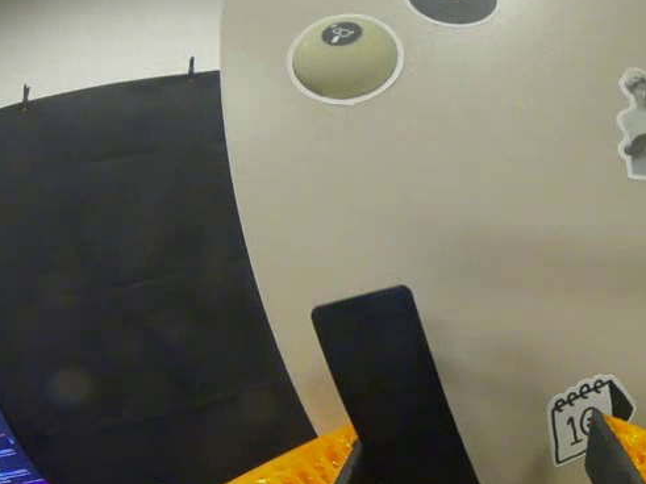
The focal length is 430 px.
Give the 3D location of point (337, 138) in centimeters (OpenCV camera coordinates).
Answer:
(0.4, -4.3, 15.7)

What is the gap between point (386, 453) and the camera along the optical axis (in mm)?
122

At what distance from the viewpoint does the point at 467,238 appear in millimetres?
153

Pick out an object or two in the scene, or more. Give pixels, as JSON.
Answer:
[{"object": "long black slab handle", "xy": [408, 433]}, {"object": "pale grey sticker-covered cabinet door", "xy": [533, 222]}]

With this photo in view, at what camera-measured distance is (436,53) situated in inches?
6.43

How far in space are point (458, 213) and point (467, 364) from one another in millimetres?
65

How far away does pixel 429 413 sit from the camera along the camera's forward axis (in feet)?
0.40

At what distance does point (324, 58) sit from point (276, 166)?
55mm

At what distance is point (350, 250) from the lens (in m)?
0.15

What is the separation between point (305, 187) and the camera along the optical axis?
0.15 m

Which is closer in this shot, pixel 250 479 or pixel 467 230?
pixel 250 479

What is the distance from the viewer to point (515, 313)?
0.15 m

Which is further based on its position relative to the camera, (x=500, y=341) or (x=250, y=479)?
(x=500, y=341)

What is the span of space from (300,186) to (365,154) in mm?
27

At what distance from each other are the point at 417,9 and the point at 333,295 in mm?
145

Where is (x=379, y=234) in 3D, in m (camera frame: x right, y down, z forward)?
(0.020, -0.003, 0.152)

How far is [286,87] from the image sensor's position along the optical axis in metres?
0.16
